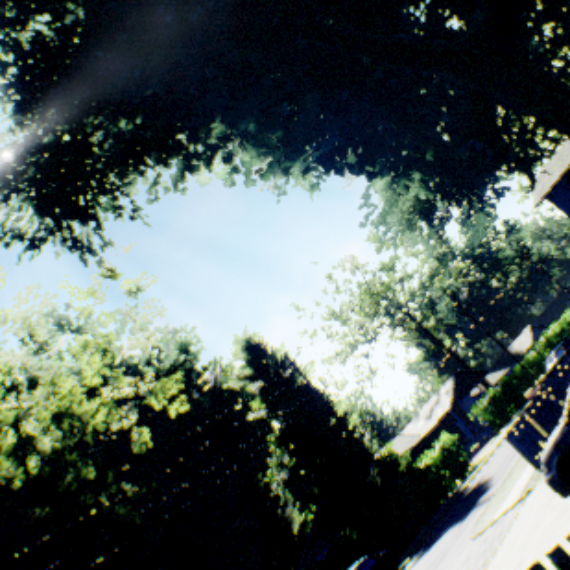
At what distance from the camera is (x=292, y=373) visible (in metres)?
45.8

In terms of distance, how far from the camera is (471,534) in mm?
17590

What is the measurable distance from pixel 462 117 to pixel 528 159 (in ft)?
15.5

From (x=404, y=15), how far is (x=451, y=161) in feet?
27.3

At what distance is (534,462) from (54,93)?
51.3 ft

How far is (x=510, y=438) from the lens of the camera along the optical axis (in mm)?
16503

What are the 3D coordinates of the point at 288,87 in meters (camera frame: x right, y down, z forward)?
(0.15, -6.27, 17.90)

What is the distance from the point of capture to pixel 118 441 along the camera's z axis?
54.2 meters

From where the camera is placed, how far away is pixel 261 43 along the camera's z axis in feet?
59.8

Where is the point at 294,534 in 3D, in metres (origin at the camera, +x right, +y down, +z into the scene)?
(1.61, 27.25, 71.98)

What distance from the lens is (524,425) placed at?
17.4 meters

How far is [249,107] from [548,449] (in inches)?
493

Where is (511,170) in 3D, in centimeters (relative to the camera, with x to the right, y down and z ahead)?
(1082, -551, 2651)

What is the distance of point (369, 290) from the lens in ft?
246

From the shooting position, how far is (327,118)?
21.0 m

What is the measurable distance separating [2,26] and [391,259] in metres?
61.1

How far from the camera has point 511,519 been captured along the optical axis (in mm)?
14557
